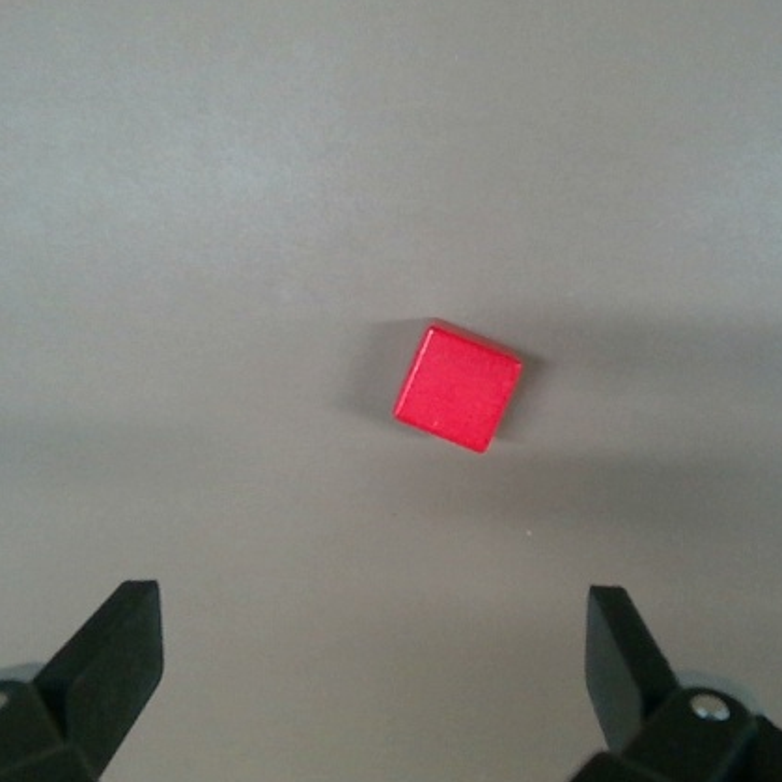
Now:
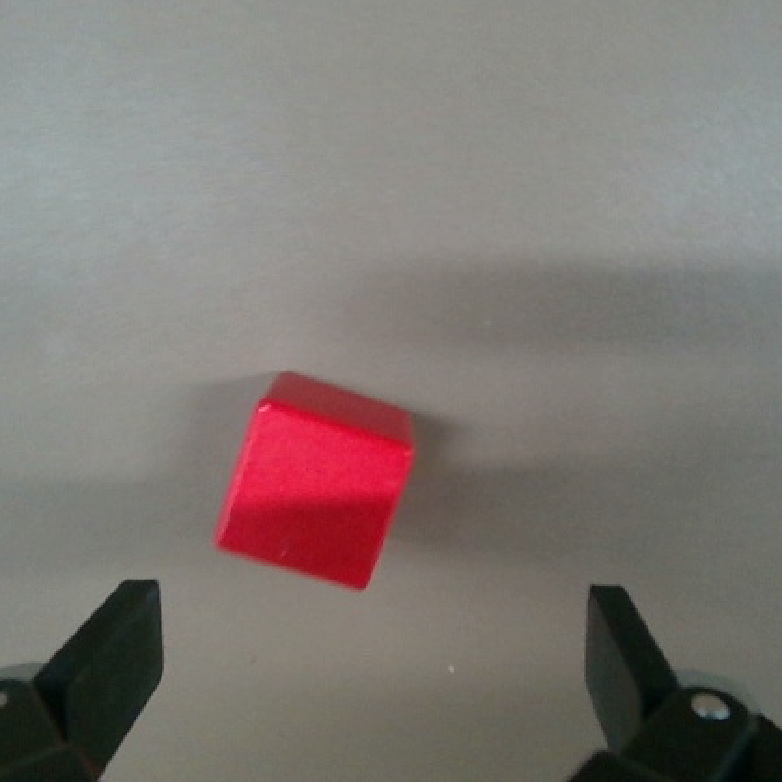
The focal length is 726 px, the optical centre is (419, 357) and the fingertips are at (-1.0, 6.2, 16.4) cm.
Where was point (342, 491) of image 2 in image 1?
[474, 387]
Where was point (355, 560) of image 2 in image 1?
[480, 432]
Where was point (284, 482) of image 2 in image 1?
[439, 379]
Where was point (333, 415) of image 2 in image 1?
[471, 340]
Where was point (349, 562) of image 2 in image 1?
[476, 433]
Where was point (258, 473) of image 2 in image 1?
[424, 372]
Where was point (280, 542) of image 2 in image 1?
[434, 417]
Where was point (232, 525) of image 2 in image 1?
[405, 405]
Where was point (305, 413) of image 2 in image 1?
[454, 336]
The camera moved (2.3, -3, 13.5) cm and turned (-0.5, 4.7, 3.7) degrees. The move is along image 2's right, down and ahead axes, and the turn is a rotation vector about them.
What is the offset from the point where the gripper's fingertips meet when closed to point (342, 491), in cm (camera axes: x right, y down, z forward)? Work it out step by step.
Same point in image 1: (474, 387)
Lens distortion: small
Corrected for the turn = (474, 387) rotated by (0.5, -4.7, -3.7) degrees = (416, 379)
Disparity in y = 379 - 491 = -112 px
Pixels from centre = 379 - 357 = 22 px
Depth = (focal length × move down - pixels from centre × move ahead) / disparity = (726 × (-3) - 22 × 13.5) / (-112) = (-2178 - 297) / (-112) = -2475 / (-112) = 22.1 cm
Right of the camera = (x - centre x) × depth / focal length = (342 - 419) × 22.1 / 726 = -2.3 cm
Down from the camera = (y - centre y) × depth / focal length = (491 - 357) × 22.1 / 726 = 4.1 cm
From the fingertips = (right, down, depth) - fingertips = (-2.3, 4.1, 22.1) - (-1.0, 6.2, 16.4) = (-1.3, -2.1, 5.7) cm
Between the fingers? no
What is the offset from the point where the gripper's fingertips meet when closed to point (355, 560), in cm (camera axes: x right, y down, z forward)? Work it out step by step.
Same point in image 1: (480, 432)
Lens distortion: small
Corrected for the turn = (480, 432) rotated by (0.5, -4.7, -3.7) degrees = (425, 423)
Disparity in y = 423 - 560 = -137 px
Pixels from centre = 423 - 357 = 66 px
Depth = (focal length × move down - pixels from centre × move ahead) / disparity = (726 × (-3) - 66 × 13.5) / (-137) = (-2178 - 891) / (-137) = -3069 / (-137) = 22.4 cm
Right of the camera = (x - centre x) × depth / focal length = (355 - 419) × 22.4 / 726 = -2.0 cm
Down from the camera = (y - centre y) × depth / focal length = (560 - 357) × 22.4 / 726 = 6.3 cm
From the fingertips = (right, down, depth) - fingertips = (-2.0, 6.3, 22.4) - (-1.0, 6.2, 16.4) = (-1.0, 0.1, 6.0) cm
Between the fingers? no
